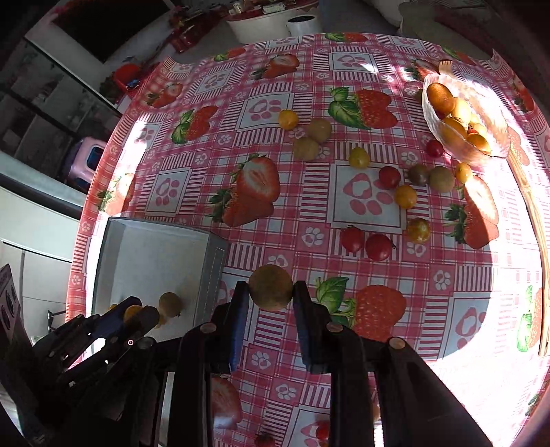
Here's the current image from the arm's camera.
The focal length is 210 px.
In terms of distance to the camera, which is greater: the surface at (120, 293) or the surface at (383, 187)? the surface at (120, 293)
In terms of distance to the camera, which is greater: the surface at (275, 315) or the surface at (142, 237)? the surface at (142, 237)
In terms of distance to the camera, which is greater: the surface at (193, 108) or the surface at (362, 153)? the surface at (193, 108)
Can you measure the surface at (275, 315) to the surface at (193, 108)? 35.2 cm
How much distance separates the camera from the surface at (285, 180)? 21.3 cm
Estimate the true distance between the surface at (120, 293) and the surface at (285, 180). 28.0 cm
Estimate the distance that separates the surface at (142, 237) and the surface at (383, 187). 30.2 cm
